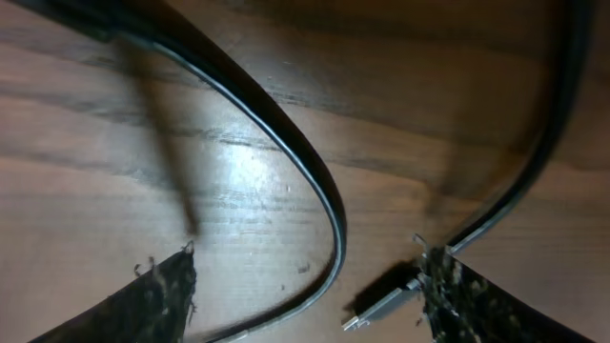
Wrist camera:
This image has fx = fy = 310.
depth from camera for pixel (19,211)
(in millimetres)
85 mm
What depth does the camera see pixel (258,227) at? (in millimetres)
99 mm
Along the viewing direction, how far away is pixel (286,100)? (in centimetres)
7.3 cm
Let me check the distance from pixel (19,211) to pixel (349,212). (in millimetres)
95 mm
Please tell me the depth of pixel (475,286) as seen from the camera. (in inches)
2.6 in
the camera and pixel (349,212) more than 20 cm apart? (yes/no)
no
